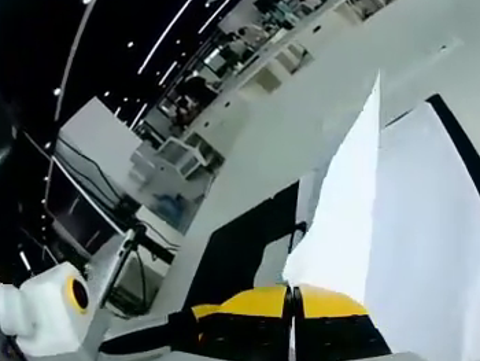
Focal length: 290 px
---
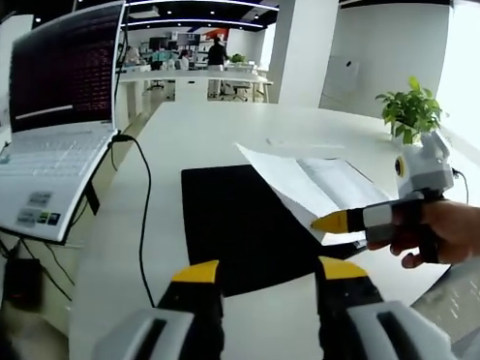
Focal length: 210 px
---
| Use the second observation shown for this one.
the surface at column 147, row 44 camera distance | 441.8 cm. |
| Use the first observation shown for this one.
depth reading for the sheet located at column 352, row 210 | 13.9 cm. |
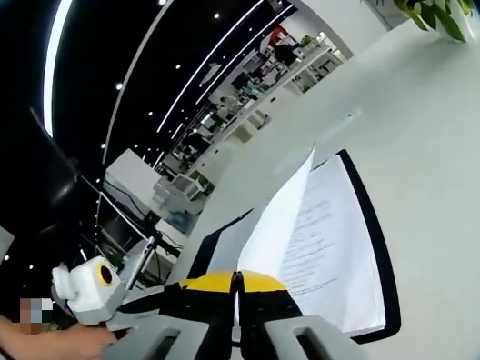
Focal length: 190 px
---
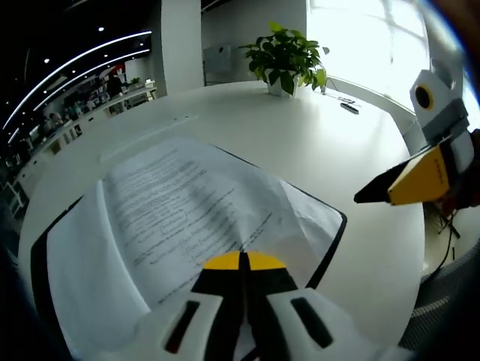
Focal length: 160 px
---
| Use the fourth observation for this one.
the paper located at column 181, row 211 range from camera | 15.1 cm. |
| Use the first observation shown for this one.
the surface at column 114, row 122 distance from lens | 455.7 cm. |
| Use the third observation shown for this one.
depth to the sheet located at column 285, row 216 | 15.2 cm. |
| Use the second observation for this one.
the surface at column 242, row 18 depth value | 538.7 cm. |
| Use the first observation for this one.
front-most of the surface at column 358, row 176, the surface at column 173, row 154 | The surface at column 358, row 176. |
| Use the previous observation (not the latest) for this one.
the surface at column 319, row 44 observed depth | 327.3 cm. |
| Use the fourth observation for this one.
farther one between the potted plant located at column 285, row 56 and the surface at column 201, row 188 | The potted plant located at column 285, row 56. |
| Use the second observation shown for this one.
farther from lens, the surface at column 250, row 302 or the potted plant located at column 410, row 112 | The potted plant located at column 410, row 112. |
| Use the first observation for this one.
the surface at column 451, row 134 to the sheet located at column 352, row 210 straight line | 19.0 cm. |
